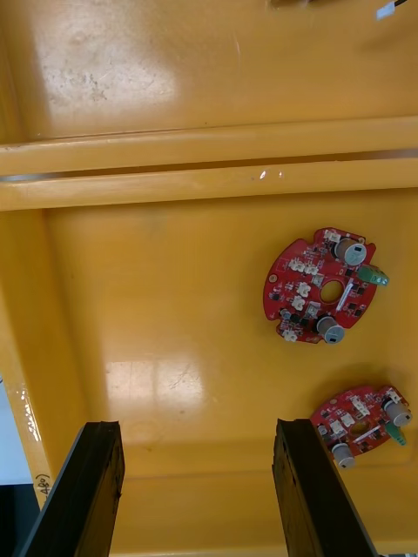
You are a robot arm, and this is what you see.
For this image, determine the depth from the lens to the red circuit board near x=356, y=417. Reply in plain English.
The red circuit board near x=356, y=417 has a depth from the camera of 28.6 cm.

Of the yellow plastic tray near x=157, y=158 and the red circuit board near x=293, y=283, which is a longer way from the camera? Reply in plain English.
Of the yellow plastic tray near x=157, y=158 and the red circuit board near x=293, y=283, the more distant from the viewpoint is the red circuit board.

